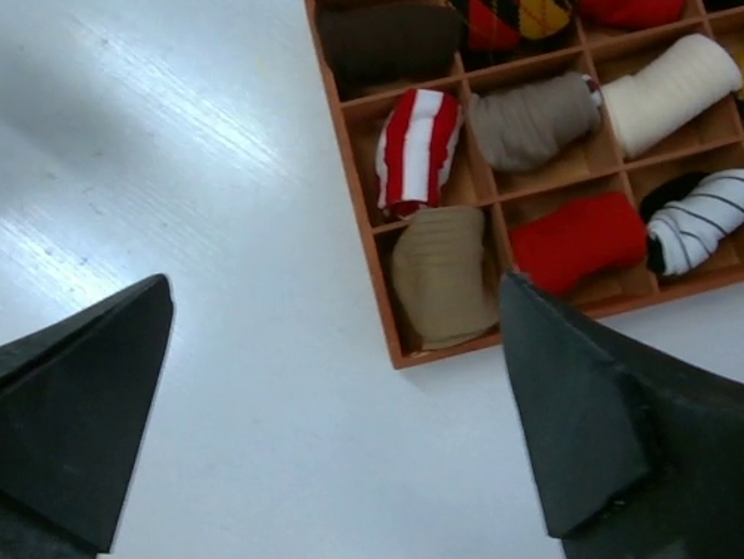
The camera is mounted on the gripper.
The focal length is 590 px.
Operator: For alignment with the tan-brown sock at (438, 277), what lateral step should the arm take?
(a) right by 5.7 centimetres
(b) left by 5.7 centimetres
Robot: a
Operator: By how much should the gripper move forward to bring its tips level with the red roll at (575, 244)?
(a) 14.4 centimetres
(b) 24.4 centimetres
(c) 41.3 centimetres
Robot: a
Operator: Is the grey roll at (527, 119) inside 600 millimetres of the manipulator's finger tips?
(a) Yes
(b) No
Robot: a
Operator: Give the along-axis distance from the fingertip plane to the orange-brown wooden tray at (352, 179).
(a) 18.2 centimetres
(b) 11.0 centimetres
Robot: a
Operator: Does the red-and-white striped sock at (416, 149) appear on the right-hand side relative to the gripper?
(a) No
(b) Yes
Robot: b
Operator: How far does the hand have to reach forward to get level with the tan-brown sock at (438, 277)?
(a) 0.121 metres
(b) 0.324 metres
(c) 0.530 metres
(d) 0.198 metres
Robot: a
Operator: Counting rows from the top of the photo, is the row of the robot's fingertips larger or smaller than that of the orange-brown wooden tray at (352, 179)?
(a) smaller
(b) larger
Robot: b
